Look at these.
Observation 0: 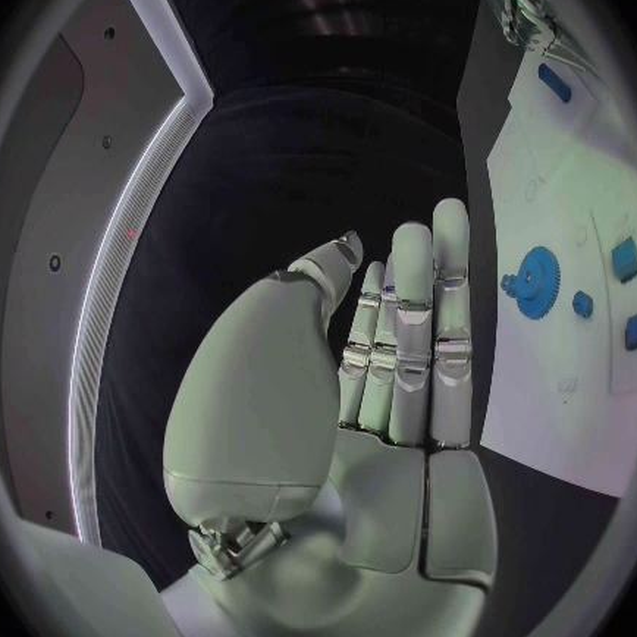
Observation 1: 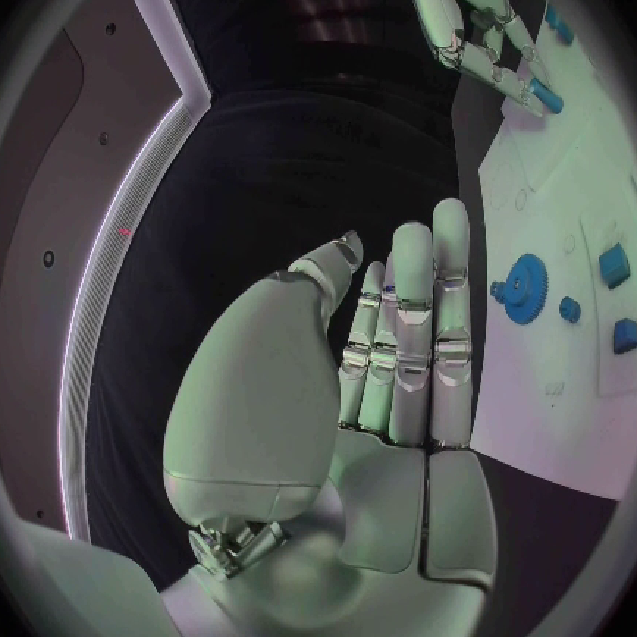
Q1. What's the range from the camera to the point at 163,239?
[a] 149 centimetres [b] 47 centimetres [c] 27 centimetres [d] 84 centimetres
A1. d

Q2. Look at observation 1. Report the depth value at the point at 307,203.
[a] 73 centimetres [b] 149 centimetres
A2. a

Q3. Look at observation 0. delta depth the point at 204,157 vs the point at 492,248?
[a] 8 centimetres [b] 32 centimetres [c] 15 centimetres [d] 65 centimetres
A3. d

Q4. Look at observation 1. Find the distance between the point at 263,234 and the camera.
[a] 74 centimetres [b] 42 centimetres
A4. a

